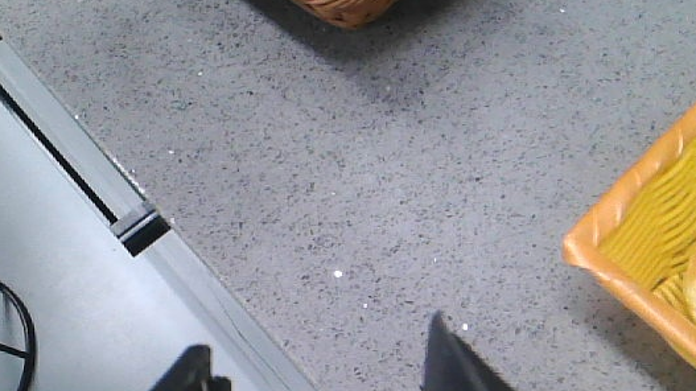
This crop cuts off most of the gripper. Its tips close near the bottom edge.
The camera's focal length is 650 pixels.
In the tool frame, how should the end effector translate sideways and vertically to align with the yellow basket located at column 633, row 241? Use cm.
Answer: 13.8 centimetres right, 4.4 centimetres down
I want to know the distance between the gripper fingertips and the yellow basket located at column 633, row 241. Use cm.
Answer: around 22.3 centimetres
